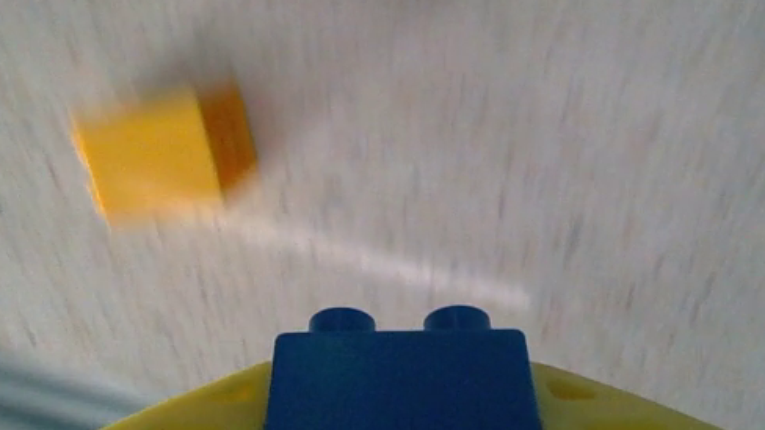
real length of the small yellow plastic studded brick seen at [168, 154]? Report lengths in m. Answer in a sentence. -> The estimate for the length of the small yellow plastic studded brick seen at [168, 154] is 0.047 m.
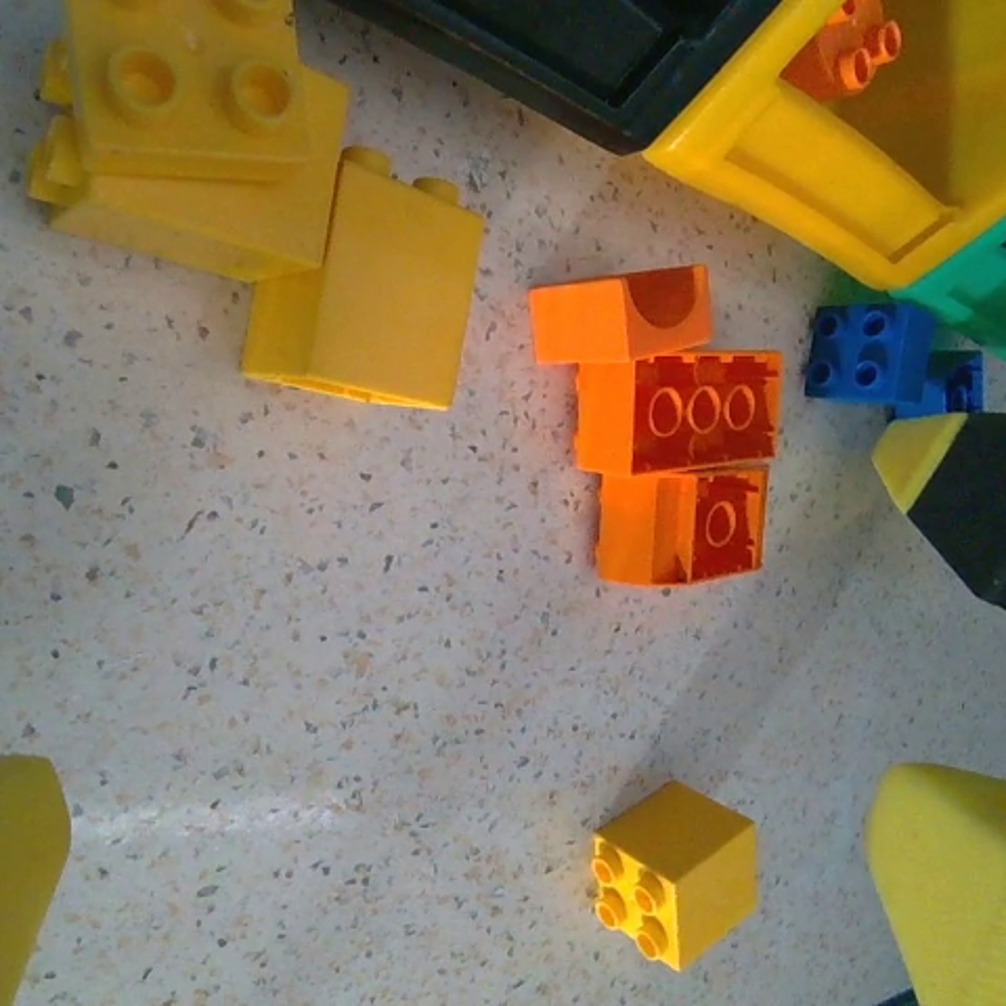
real length of the small orange lego seen at [631, 315]? Report lengths in m. Answer in a sentence. -> The estimate for the length of the small orange lego seen at [631, 315] is 0.043 m.
